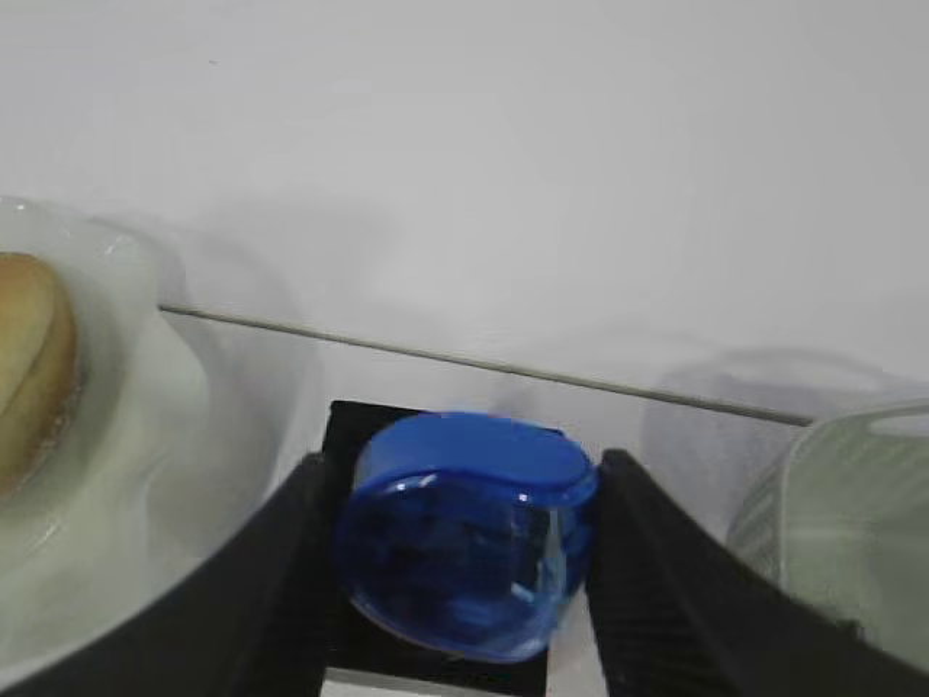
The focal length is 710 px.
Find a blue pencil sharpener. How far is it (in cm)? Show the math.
Pixel: (466, 530)
Edges: (346, 504), (586, 561)
Span in pixels = sqrt((586 - 346)^2 + (561 - 504)^2) = 247 px
Real span: about 3.8 cm
Depth = focal length * real span / span in pixels = 710 * 3.8 / 247 = 10.9 cm
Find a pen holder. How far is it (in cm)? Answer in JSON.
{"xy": [344, 427], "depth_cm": 21.6}
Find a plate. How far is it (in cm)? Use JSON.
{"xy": [145, 437], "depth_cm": 31.0}
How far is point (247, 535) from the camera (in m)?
0.09
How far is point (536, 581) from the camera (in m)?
0.11
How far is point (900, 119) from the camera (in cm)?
42.4
